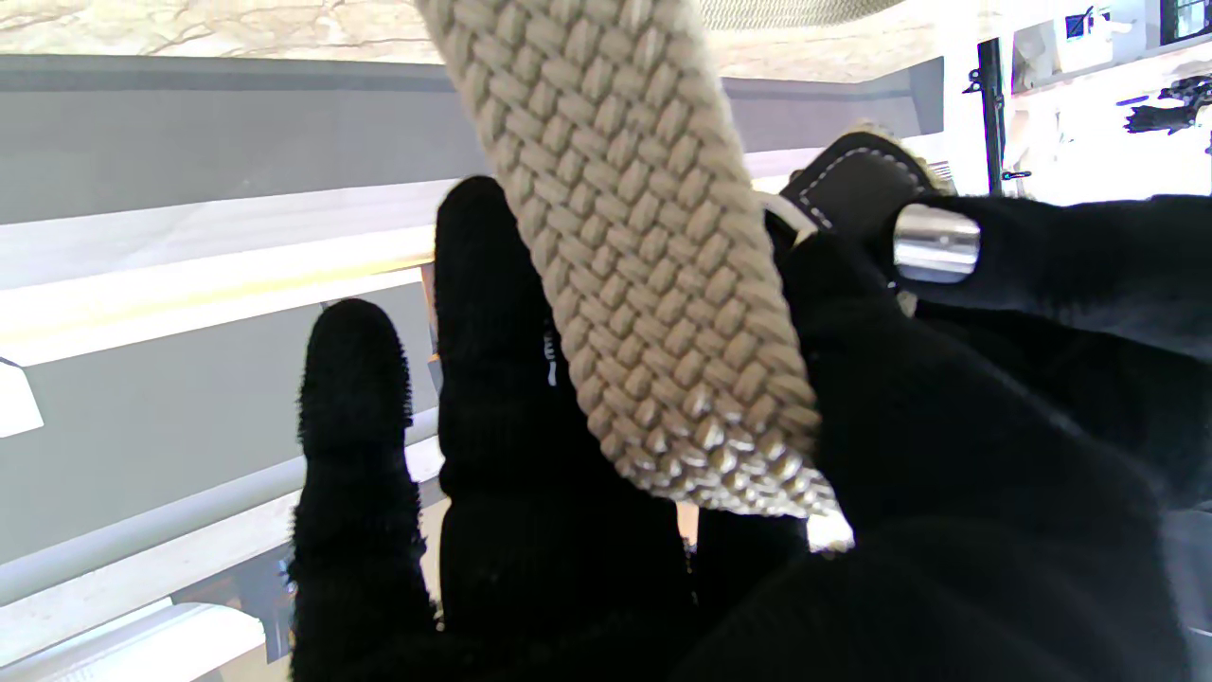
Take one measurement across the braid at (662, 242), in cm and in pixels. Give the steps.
True size ~ 3.3 cm
Edges: (542, 282), (762, 210)
Size in the image = sqrt((762 - 542)**2 + (282 - 210)**2) = 231 px
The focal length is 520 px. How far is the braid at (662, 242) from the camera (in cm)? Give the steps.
Distance from the camera = focal length * true size / size in the image = 520 * 3.3 / 231 = 7.4 cm
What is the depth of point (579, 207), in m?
0.073
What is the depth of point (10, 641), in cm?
23.3
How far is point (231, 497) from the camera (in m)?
0.287
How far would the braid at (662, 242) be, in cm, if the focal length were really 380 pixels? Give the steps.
Distance from the camera = focal length * true size / size in the image = 380 * 3.3 / 231 = 5.4 cm
